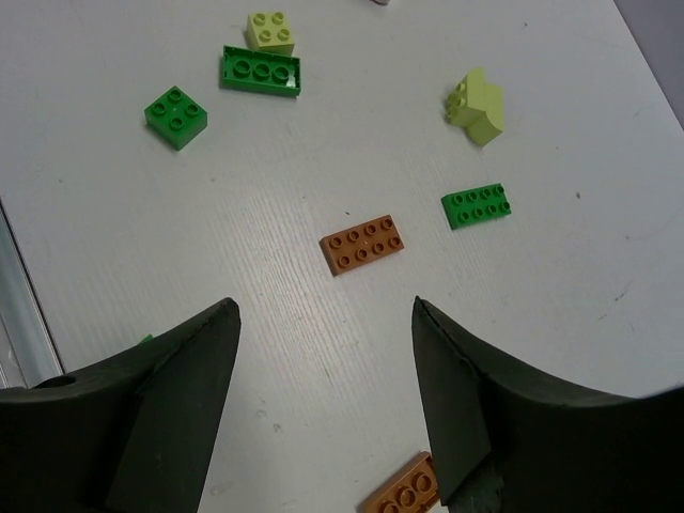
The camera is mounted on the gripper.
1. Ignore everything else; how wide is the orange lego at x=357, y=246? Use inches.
1.2 inches
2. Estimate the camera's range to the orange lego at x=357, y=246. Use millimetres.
339 millimetres
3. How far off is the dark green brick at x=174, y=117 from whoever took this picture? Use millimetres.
303 millimetres
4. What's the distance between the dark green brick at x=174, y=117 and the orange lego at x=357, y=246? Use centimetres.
16.7 centimetres
